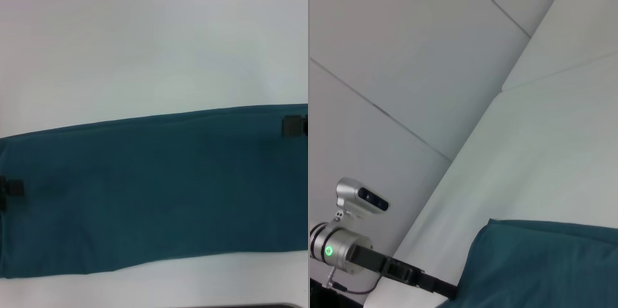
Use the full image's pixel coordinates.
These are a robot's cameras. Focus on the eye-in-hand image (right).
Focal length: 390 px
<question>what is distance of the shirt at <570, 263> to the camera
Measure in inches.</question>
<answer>~15.8 inches.</answer>
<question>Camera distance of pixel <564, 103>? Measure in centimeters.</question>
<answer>~65.9 centimeters.</answer>
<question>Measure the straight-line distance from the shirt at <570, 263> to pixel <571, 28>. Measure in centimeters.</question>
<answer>~58.7 centimeters.</answer>
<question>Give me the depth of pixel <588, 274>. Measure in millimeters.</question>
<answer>~374 millimeters.</answer>
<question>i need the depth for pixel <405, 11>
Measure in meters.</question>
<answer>~0.969 meters.</answer>
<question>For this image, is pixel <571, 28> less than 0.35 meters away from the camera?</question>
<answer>No.</answer>
